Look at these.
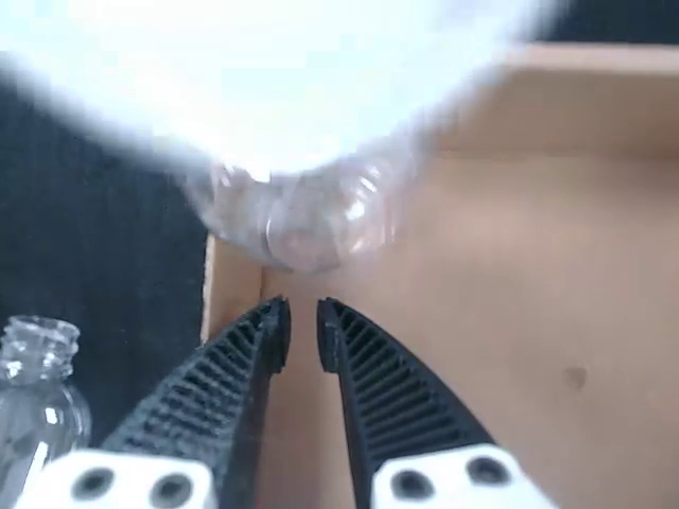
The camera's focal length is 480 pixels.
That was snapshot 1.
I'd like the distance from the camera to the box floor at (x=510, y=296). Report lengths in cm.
15.2
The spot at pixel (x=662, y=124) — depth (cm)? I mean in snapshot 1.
13.0
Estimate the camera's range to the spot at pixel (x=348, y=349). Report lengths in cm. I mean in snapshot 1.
11.0
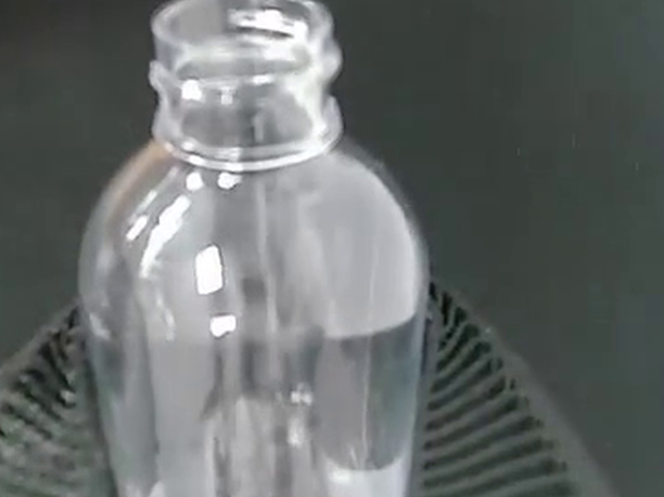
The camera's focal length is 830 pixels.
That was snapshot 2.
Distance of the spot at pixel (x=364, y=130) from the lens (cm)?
25.4
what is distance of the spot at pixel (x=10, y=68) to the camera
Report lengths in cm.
22.7
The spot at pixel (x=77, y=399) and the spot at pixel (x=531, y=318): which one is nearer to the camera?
spot at pixel (x=77, y=399)
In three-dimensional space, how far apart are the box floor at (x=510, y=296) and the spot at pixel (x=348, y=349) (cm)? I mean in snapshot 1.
6.8
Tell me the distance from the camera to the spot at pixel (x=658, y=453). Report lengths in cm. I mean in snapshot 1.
14.7
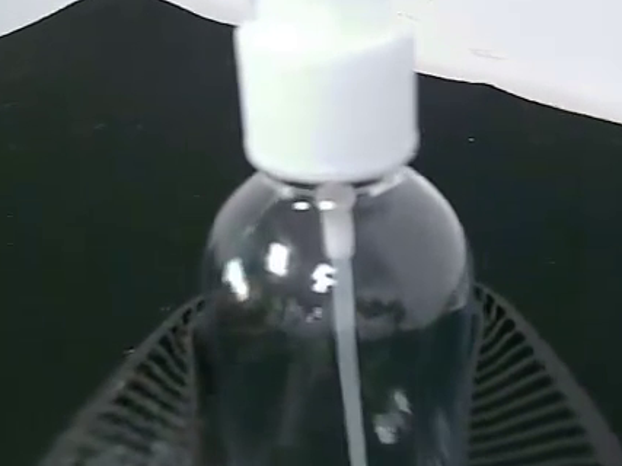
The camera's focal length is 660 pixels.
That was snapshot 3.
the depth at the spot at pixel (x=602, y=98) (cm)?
30.7
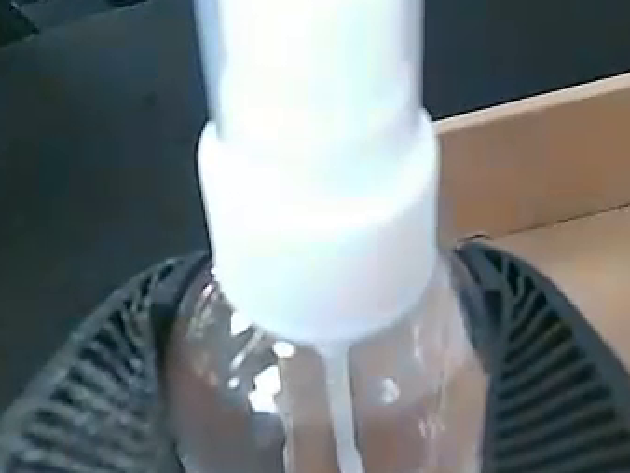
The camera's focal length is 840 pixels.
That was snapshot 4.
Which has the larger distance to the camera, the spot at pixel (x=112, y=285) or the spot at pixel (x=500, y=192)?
spot at pixel (x=112, y=285)
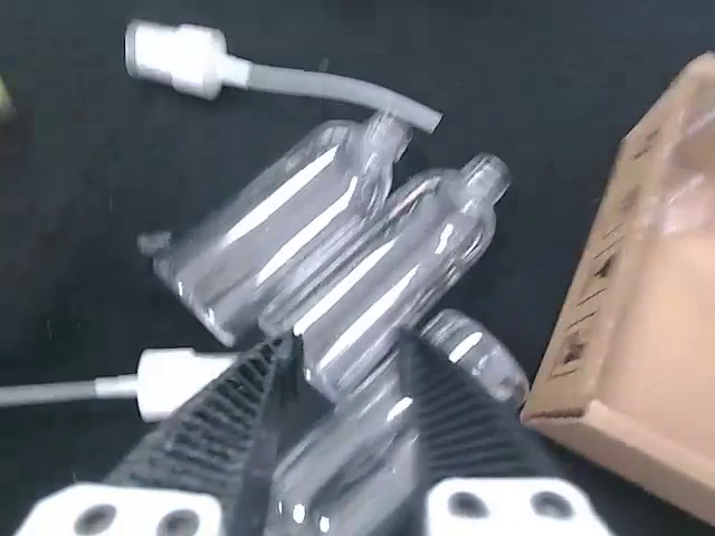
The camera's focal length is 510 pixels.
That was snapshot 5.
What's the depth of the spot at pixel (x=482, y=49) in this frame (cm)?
24.5
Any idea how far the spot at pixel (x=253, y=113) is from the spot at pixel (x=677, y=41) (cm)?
21.0
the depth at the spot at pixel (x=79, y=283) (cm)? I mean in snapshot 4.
30.0
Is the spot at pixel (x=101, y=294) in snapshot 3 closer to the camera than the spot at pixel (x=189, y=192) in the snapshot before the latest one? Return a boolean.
true
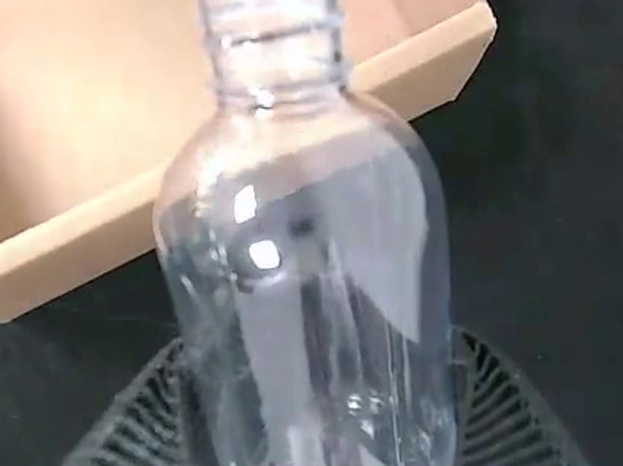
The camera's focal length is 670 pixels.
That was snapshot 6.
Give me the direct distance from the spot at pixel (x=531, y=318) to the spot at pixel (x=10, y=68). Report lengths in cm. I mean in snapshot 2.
17.6
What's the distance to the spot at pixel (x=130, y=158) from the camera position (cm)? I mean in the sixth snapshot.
21.2
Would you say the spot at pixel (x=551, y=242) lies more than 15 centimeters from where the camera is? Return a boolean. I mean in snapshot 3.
true
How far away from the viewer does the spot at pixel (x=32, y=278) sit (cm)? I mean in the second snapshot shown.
23.2
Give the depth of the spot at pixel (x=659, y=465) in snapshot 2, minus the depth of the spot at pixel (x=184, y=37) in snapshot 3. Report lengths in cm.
-6.5
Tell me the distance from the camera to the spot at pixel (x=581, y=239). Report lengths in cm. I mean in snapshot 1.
15.1
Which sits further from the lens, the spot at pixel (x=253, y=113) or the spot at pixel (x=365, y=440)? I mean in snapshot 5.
spot at pixel (x=253, y=113)
